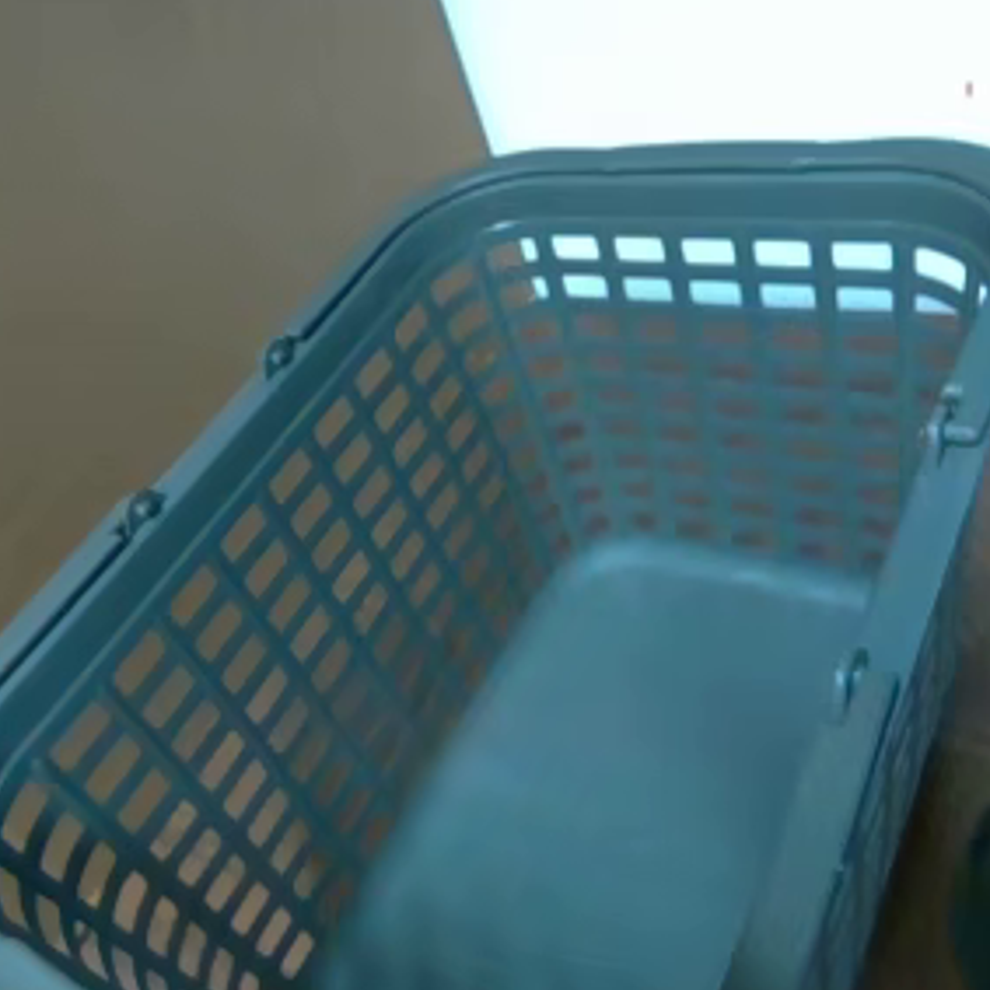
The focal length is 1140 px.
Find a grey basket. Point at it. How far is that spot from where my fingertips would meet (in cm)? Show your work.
Where the fingertips would meet: pixel (390, 865), depth ~ 9.5 cm
Grey basket: pixel (631, 390), depth ~ 61.8 cm
Forward = object depth - fingertip depth = 61.8 - 9.5 = 52.3 cm
Right of the fingertips ~ 12.5 cm
Down from the fingertips ~ -7.3 cm
Total distance = sqrt(forward**2 + right**2 + down**2) = sqrt(52.3**2 + 12.5**2 + (-7.3)**2) = 54.3 cm
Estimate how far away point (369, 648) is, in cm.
56.4
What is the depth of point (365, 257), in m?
0.55
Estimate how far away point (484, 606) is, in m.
0.65
